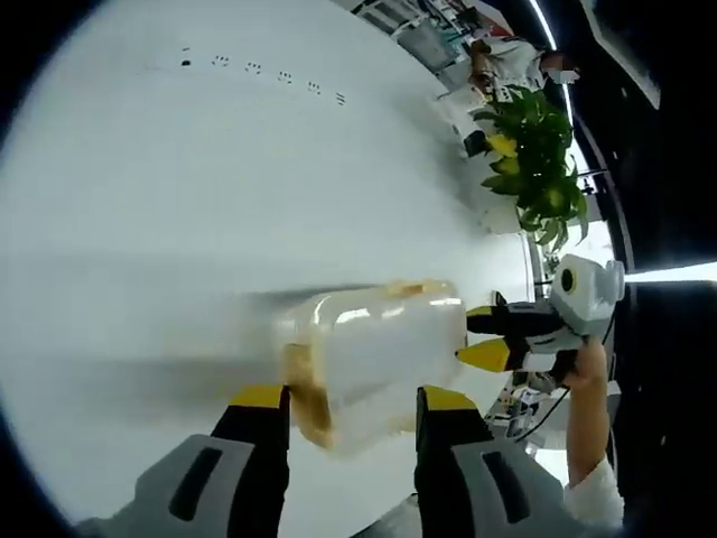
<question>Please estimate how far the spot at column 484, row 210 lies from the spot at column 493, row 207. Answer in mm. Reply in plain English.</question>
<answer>In the real scene, the spot at column 484, row 210 and the spot at column 493, row 207 are separated by 23 millimetres, point to point.</answer>
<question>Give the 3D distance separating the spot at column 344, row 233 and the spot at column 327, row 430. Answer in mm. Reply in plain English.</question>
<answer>Straight-line distance, the spot at column 344, row 233 to the spot at column 327, row 430: 177 millimetres.</answer>
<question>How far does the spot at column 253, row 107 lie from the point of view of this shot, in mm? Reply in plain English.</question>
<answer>The spot at column 253, row 107 appears at a camera distance of 176 millimetres.</answer>
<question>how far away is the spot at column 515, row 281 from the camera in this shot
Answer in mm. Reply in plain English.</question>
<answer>The picture puts the spot at column 515, row 281 at a depth of 783 millimetres.</answer>
